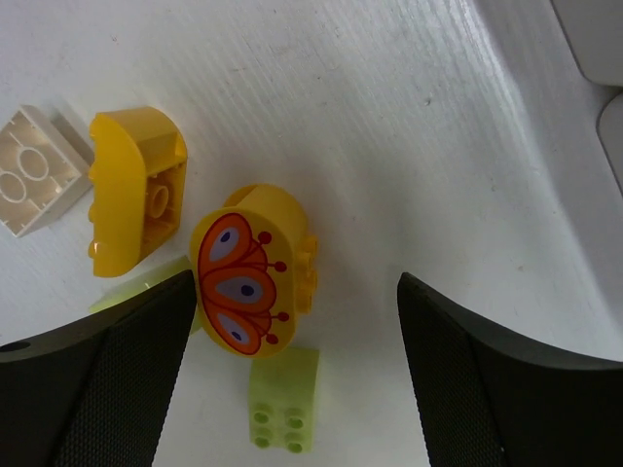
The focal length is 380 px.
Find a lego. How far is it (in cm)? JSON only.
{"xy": [137, 174], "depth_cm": 12.9}
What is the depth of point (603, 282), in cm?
15.0
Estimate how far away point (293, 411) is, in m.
0.177
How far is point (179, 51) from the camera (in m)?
0.141
